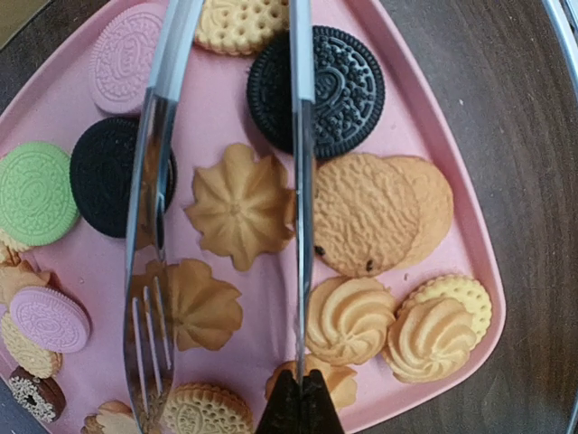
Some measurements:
- Tell which is farther away: pixel (x=493, y=43) or pixel (x=379, y=398).
[A] pixel (x=379, y=398)
[B] pixel (x=493, y=43)
- A
- What's the depth of pixel (x=356, y=239) in this frame?
[A] 10.3 cm
[B] 1.1 cm
[C] 4.9 cm
[D] 2.4 cm
- A
- Next, the distance between pixel (x=493, y=43) and pixel (x=215, y=111).
[A] 12.2 cm
[B] 5.9 cm
[C] 8.5 cm
- A
- Estimate the real-world distance between pixel (x=278, y=231) and pixel (x=379, y=398).
[A] 10.1 cm
[B] 19.1 cm
- A
- Tell me the distance from the camera to pixel (x=215, y=111).
[A] 6.1 cm
[B] 10.2 cm
[C] 28.6 cm
[D] 17.1 cm
- B
- Estimate the camera's range to pixel (x=478, y=161).
[A] 7.5 cm
[B] 5.0 cm
[C] 3.4 cm
[D] 11.1 cm
- D
- How far is pixel (x=60, y=319) from where the picture was taken?
[A] 11.1 cm
[B] 6.9 cm
- A
- Tell me how far into the scene pixel (x=278, y=231) sits, measured from the camera.
[A] 23.2 cm
[B] 11.0 cm
- B
